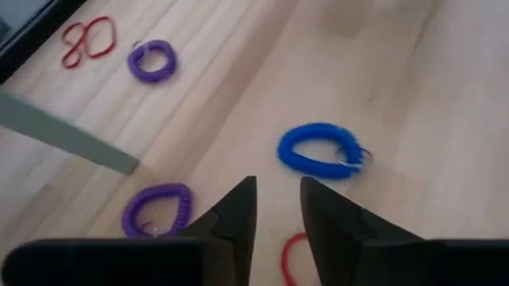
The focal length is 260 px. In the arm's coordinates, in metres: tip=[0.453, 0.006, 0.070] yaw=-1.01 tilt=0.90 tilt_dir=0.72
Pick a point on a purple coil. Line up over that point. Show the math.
Purple coil: at (149, 76)
Spot straight below the gripper: (293, 227)
Offset right in the image ≈ -0.124 m
Offset up in the image ≈ 0.141 m
Image right, in the arm's axes = (cos(yaw), sin(yaw)) = (cos(-1.01), sin(-1.01)) = (0.532, -0.847)
Image up, in the arm's axes = (-sin(yaw), cos(yaw)) = (0.847, 0.532)
Move = offset right × image right + offset up × image up = -0.124 × (0.532, -0.847) + 0.141 × (0.847, 0.532) = (0.053, 0.180) m
Goal = tip + move = (0.453, 0.006) + (0.053, 0.180) = (0.506, 0.186) m
Length of the move = √(0.053² + 0.180²) = 0.188 m
Already lined up (within 0.02 m)? 0.188 ≥ 0.02, so no
